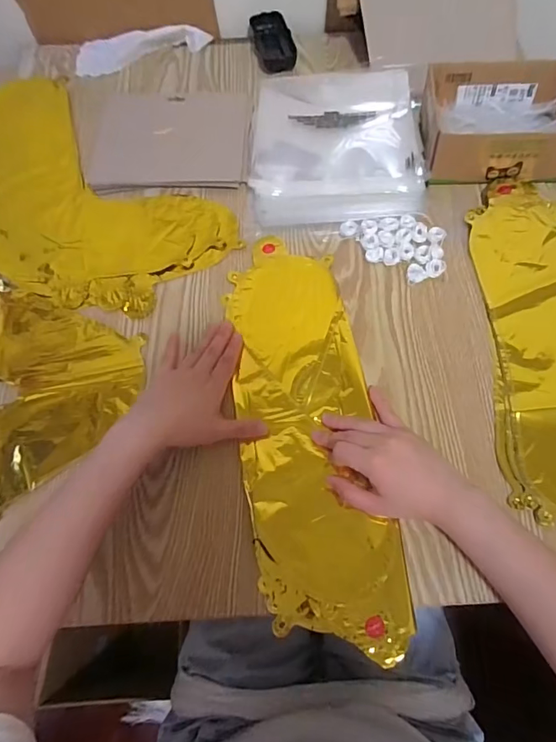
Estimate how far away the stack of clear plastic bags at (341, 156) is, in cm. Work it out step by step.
Endpoints: (250, 158), (423, 158)
Actual size ~ 22.1 cm
Size in the image = 423 - 250 = 173 px
Focal length ~ 440 px
Distance from the camera = focal length * actual size / size in the image = 440 * 22.1 / 173 = 56.2 cm
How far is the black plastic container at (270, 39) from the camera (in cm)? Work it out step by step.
Endpoints: (261, 12), (283, 72)
Actual size ~ 9.3 cm
Size in the image = sqrt((283 - 261)**2 + (72 - 12)**2) = 64 px
Distance from the camera = focal length * actual size / size in the image = 440 * 9.3 / 64 = 63.9 cm
